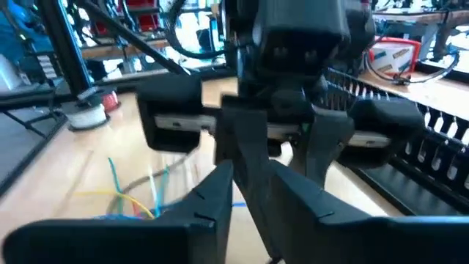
Question: In which lateral direction, left or right, does the black strip seen at (15, 174) sit relative to the gripper?
Answer: It's left for the black strip seen at (15, 174).

Question: Can you tell how far the black strip seen at (15, 174) is from the camera?
Answer: It's 11.2 inches away.

Question: Which one, up or down in the camera frame, makes the tool point straight at the black strip seen at (15, 174)?
Answer: Shift down, then it points at the black strip seen at (15, 174).

